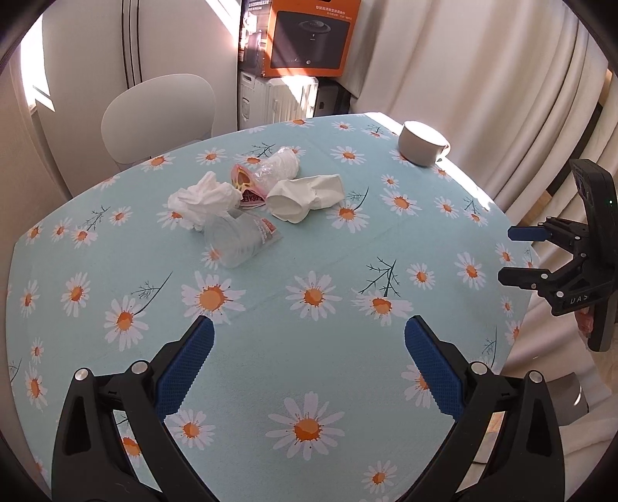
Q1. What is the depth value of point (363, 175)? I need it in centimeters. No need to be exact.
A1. About 38 cm.

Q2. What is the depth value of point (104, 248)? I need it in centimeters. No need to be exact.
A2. About 23 cm.

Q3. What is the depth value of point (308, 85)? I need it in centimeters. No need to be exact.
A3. About 87 cm.

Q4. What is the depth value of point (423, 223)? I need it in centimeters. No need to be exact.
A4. About 33 cm.

